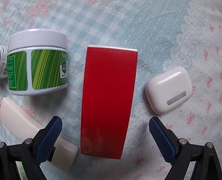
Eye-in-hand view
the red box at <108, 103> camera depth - 8.8 cm
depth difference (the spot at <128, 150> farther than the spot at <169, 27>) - 2.2 cm
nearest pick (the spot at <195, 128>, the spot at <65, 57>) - The spot at <65, 57>
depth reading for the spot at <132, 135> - 13.1 cm
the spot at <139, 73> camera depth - 12.2 cm
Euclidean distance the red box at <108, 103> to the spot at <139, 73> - 5.7 cm
